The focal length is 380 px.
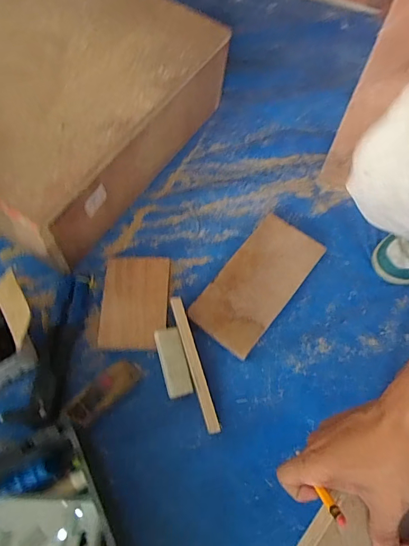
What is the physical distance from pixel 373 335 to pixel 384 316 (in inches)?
1.62

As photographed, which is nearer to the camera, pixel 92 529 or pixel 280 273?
pixel 92 529

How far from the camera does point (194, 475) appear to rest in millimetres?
567

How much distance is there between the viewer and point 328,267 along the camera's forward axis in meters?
0.710

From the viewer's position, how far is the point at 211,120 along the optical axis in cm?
88.3

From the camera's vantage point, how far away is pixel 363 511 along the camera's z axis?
30.6cm

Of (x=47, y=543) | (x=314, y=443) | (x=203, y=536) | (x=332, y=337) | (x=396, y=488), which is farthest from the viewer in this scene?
(x=332, y=337)

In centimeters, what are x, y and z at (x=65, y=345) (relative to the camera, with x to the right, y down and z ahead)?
(-23.0, 11.9, 63.4)

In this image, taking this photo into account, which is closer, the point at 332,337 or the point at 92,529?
the point at 92,529

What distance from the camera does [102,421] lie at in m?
0.580

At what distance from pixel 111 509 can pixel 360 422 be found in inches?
15.85

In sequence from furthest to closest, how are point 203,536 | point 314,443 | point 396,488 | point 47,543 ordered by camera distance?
1. point 203,536
2. point 47,543
3. point 314,443
4. point 396,488

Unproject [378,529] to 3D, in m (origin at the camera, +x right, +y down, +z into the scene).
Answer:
(0.136, 0.199, 0.299)

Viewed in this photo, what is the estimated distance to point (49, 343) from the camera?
63.4 centimetres

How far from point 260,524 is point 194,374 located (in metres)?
0.225

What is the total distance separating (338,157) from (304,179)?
0.087 m

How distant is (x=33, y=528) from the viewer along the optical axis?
47.4 cm

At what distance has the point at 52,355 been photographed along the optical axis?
0.623 m

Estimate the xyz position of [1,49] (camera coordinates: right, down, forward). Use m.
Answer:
(-0.351, -0.387, 0.665)

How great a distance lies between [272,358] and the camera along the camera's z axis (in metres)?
0.638

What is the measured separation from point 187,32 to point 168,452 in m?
0.742

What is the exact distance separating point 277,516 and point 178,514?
0.140 m

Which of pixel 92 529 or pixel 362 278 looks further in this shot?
pixel 362 278
